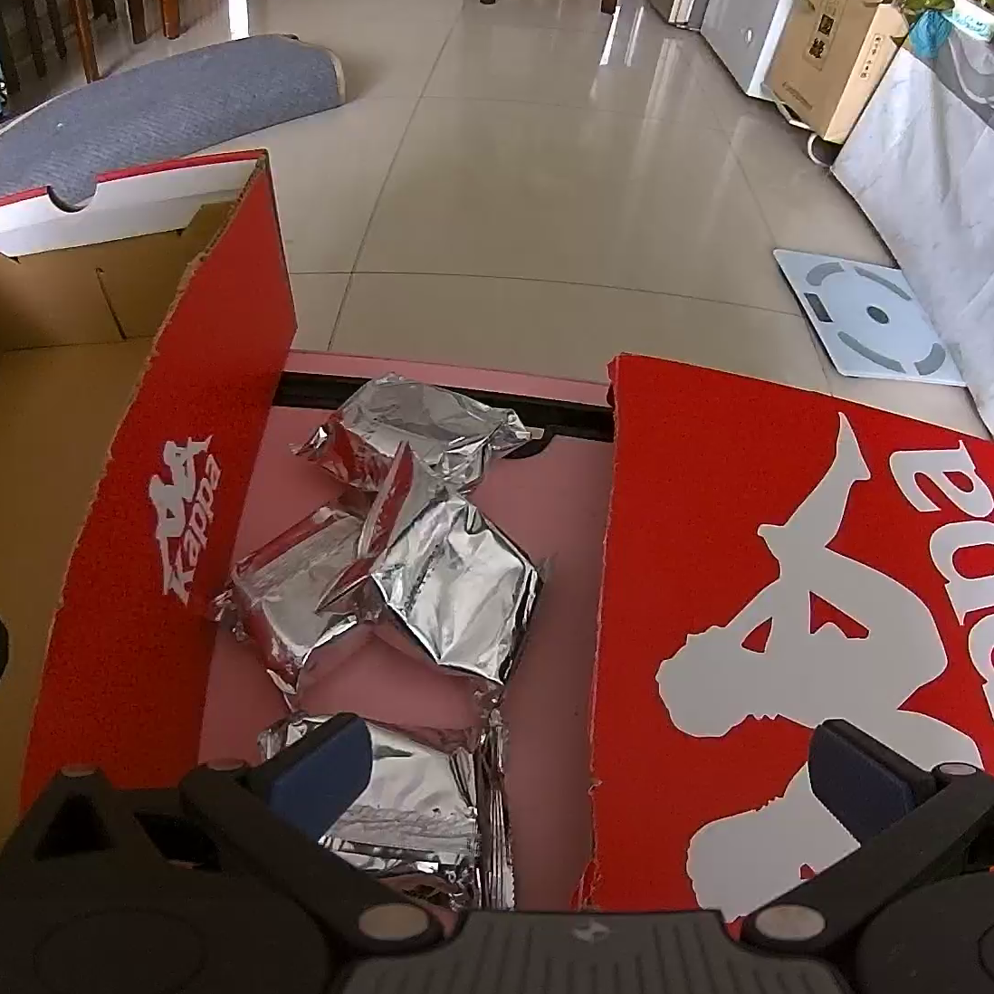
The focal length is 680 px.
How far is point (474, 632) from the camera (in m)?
0.238
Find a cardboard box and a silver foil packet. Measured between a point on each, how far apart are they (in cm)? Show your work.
Cardboard box: pixel (842, 35), depth ≈ 86.9 cm
Silver foil packet: pixel (439, 575), depth ≈ 23.4 cm
Offset across the image ≈ 107.8 cm
Depth offset = 86.9 − 23.4 = 63.5 cm
Straight-line distance = √(offset across the image² + depth offset²) = √(107.8² + 63.5²) = 125.1 cm
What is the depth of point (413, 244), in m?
0.783
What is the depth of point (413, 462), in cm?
24.6
